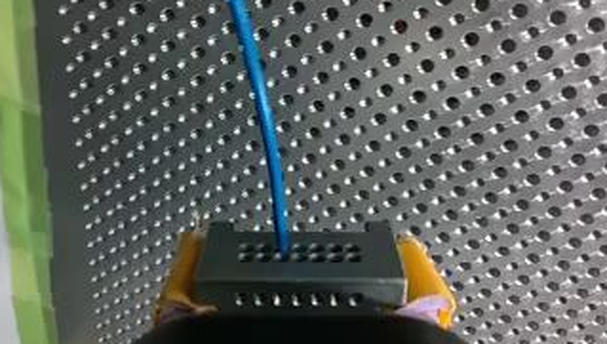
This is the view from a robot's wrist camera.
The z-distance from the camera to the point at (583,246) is 38 cm.
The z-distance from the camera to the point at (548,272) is 40 cm.
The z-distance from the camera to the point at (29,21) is 38 cm.
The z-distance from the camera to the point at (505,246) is 40 cm.
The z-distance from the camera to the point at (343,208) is 41 cm.
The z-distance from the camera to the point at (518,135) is 35 cm.
